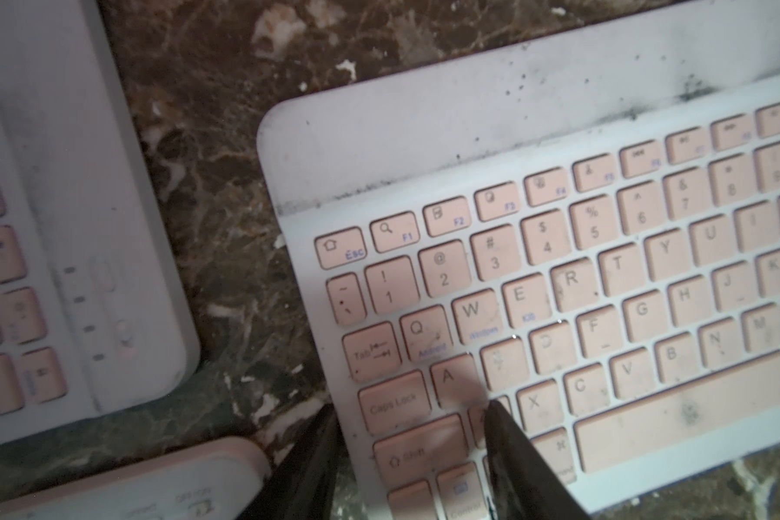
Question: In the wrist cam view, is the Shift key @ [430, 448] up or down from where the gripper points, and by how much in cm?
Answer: 0.4 centimeters down

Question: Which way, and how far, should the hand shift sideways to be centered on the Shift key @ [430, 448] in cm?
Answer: 0.6 centimeters right

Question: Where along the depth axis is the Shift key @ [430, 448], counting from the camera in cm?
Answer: About 9.1 centimeters

